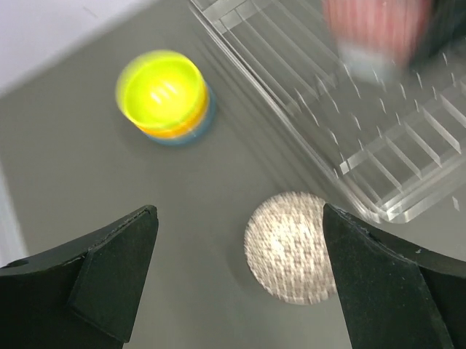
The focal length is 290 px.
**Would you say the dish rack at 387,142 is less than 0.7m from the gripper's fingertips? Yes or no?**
yes

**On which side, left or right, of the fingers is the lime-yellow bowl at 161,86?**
left

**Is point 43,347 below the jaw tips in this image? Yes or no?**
yes

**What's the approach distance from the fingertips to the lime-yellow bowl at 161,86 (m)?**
0.270m

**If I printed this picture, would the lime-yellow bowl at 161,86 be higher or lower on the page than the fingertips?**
higher

